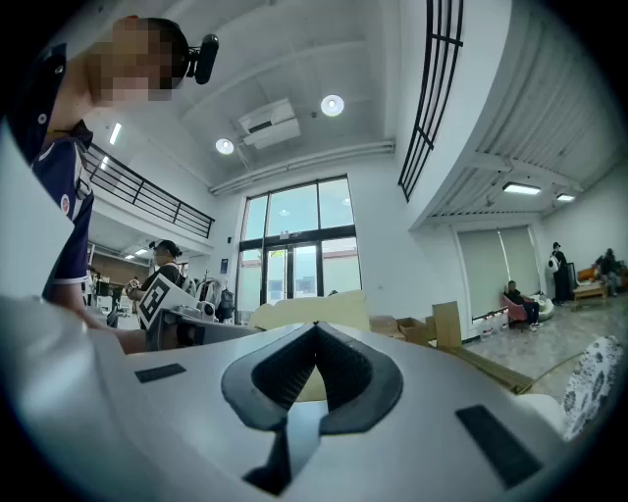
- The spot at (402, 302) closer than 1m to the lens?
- No.
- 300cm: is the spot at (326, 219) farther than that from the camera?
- Yes.
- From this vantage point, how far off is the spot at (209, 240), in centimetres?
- It's about 430.7cm away.
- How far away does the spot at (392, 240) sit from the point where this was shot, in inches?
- About 121.1in from the camera.
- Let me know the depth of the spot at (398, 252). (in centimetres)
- The depth is 296.8cm.
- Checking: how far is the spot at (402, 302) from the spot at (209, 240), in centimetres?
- That's roughly 569.5cm.
